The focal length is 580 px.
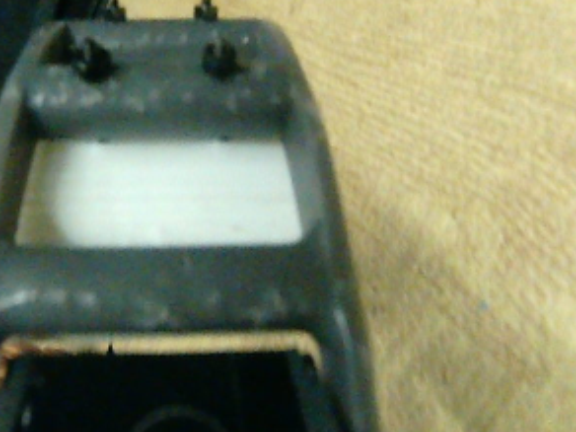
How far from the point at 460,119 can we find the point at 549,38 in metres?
0.029

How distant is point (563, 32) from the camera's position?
0.482 ft

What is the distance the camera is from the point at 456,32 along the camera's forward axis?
17.1 cm

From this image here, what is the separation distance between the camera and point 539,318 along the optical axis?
0.472ft

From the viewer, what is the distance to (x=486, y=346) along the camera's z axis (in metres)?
0.152

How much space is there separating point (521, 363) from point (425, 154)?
2.26 inches

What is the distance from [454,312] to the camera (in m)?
0.160

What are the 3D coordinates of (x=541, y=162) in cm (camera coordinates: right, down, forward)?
(5.8, -1.3, 14.7)

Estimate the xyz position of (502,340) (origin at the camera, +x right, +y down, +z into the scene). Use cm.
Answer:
(4.7, 2.7, 15.0)

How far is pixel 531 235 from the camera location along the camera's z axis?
0.483 ft

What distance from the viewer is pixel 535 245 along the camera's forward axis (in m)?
0.146

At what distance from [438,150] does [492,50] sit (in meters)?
0.030

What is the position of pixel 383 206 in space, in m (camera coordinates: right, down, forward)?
(0.029, -0.004, 0.183)

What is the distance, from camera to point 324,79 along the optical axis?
8.49 inches

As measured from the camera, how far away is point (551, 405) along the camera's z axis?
0.458 feet
